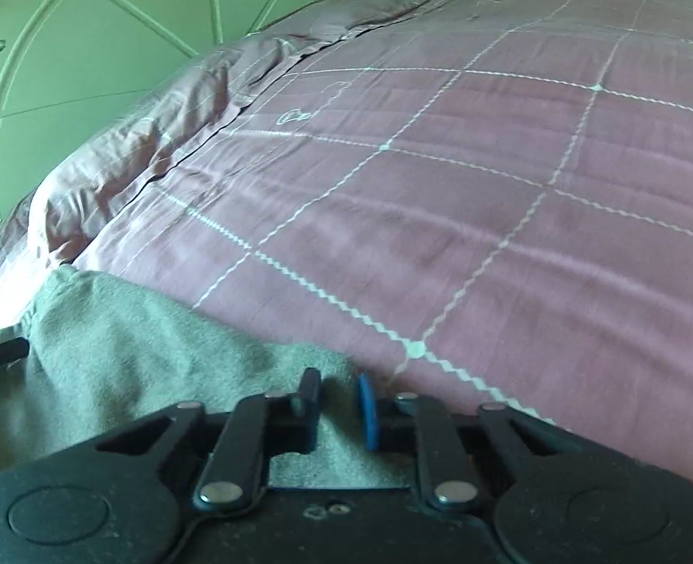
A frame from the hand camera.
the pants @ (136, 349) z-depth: 8.1 in
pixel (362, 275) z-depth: 9.6 in
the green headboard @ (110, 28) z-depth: 26.9 in
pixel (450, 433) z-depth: 3.1 in
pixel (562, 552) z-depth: 1.6 in
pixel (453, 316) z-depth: 8.1 in
